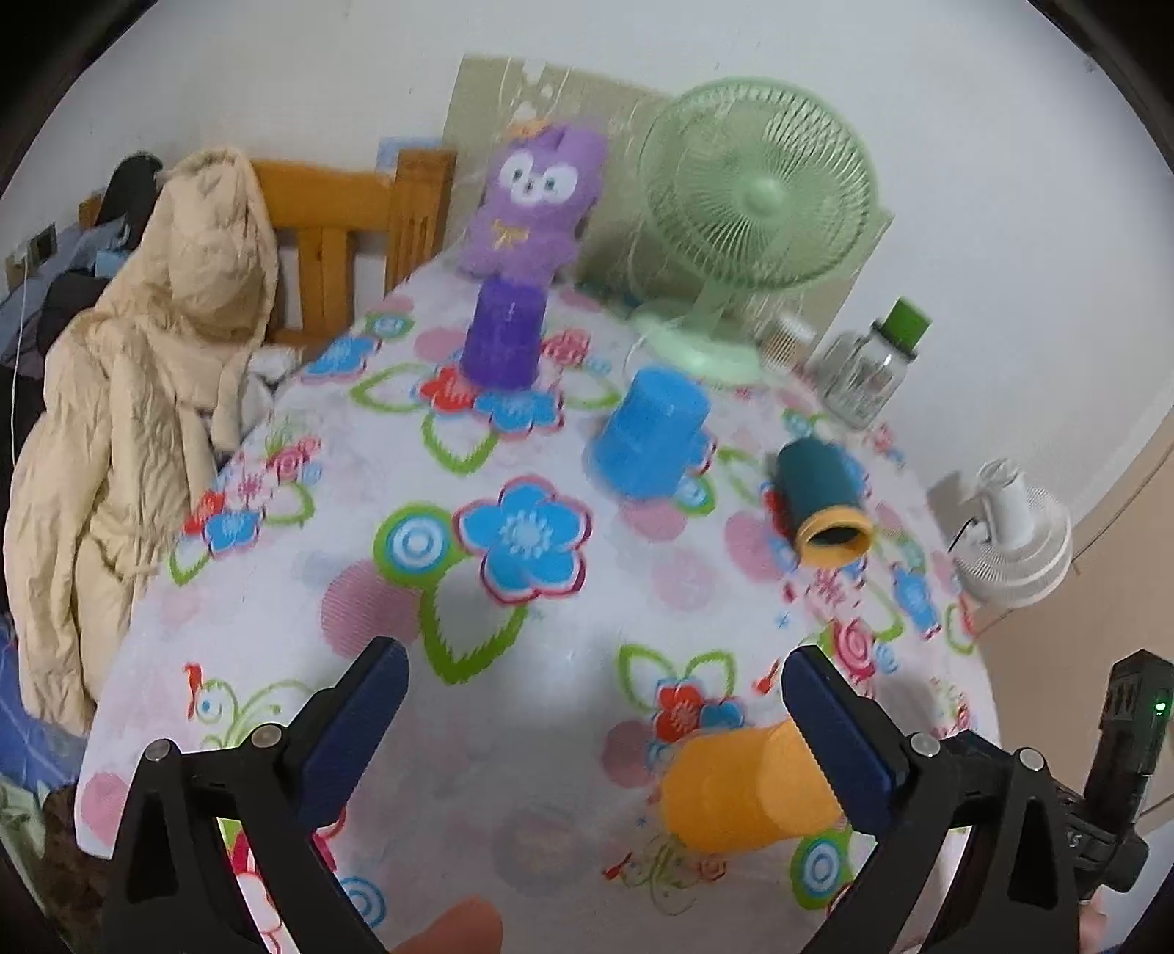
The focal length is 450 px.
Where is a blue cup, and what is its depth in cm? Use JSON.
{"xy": [650, 434], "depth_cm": 28.0}
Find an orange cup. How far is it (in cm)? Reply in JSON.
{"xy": [742, 793], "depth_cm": 14.5}
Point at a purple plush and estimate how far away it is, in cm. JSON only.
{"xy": [536, 206], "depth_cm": 40.9}
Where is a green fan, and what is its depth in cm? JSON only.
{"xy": [749, 213], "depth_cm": 29.8}
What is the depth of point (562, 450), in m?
0.33
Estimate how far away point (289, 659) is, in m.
0.18
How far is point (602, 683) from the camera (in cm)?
23.1
